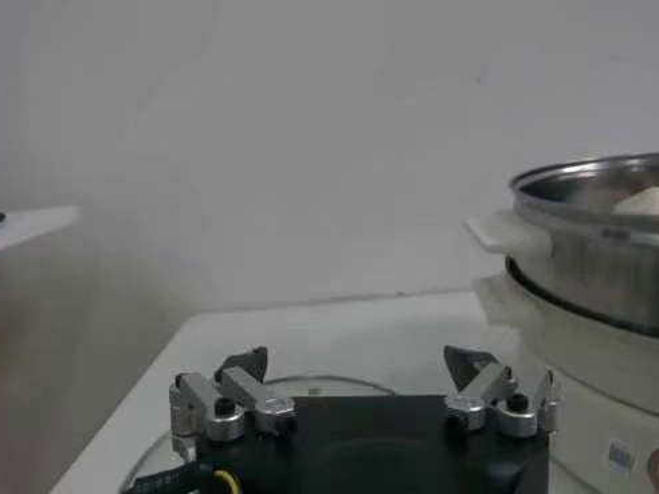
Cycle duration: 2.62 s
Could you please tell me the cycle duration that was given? 2.62 s
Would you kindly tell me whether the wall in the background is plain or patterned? Plain, with no pattern
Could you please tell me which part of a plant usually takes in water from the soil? The roots
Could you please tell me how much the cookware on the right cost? The photo can't show its price
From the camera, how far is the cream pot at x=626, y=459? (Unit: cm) 27.9 centimetres.
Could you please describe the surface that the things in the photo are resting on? They are on a plain white surface next to a pale wall.
